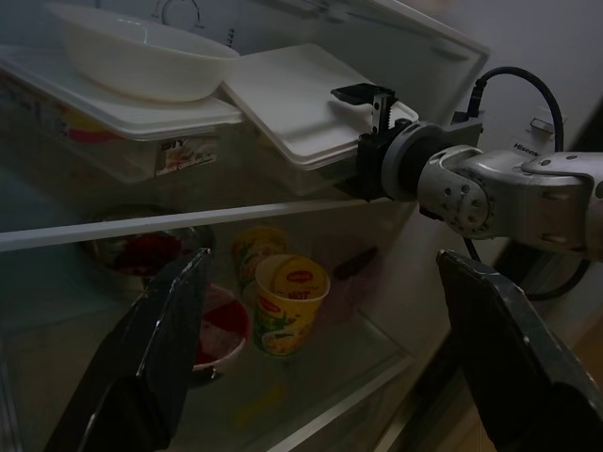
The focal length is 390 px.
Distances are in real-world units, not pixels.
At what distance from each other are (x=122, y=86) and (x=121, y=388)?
30.9 centimetres

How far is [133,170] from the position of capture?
1.058ft

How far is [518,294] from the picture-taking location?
0.260 feet

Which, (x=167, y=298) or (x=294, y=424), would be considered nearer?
(x=167, y=298)

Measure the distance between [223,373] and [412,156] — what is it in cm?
26.5

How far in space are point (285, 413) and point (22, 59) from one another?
410 millimetres

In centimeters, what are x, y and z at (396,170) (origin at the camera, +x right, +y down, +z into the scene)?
(7.4, -4.2, 30.7)

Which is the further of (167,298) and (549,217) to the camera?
(549,217)

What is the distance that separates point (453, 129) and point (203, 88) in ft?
0.735

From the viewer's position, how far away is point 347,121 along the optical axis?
1.205ft

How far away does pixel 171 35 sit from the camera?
15.87 inches

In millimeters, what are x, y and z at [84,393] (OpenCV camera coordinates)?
(-36, 28, 62)

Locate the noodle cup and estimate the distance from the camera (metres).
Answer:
(289, 300), 0.405 metres

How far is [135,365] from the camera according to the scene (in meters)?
0.064

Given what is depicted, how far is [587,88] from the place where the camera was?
0.361 metres

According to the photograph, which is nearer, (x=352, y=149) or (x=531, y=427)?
(x=531, y=427)

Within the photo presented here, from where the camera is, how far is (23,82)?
297 millimetres

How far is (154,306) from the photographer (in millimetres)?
77
